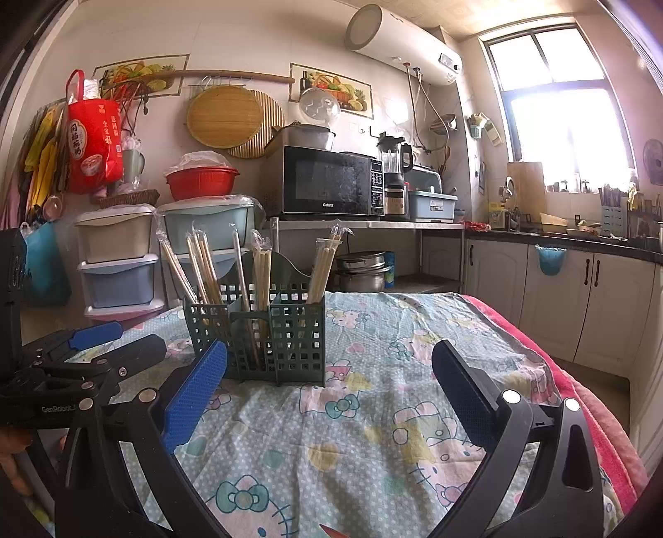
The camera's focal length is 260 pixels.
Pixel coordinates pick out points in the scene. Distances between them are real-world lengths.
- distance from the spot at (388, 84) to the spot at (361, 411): 2.0 m
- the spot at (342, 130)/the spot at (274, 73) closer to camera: the spot at (274, 73)
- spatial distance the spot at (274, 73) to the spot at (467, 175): 1.5 m
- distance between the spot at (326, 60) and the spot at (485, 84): 1.4 m
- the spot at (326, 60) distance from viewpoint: 1.2 m
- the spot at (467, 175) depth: 1.6 m
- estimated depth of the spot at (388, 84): 1.4 m
